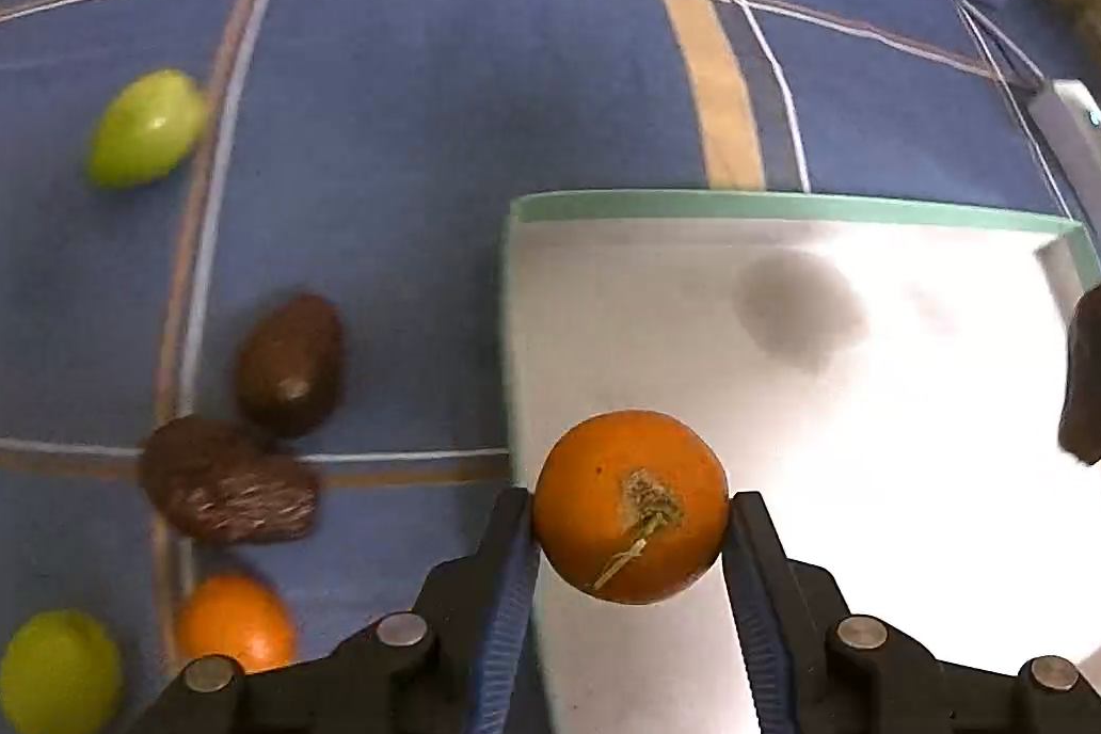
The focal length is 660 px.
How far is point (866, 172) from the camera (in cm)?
28.1
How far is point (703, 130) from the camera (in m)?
0.262
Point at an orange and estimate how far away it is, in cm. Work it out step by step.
Location: (629, 506)
Edge pixels: (532, 507), (728, 507)
Size in the image = 728 - 532 = 196 px
Physical size ≈ 3.3 cm
Depth = focal length × physical size / size in the image = 660 × 3.3 / 196 = 11.1 cm
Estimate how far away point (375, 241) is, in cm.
21.4
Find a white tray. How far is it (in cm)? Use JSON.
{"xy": [826, 352], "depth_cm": 24.1}
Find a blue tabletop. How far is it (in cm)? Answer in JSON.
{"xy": [398, 63], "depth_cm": 24.2}
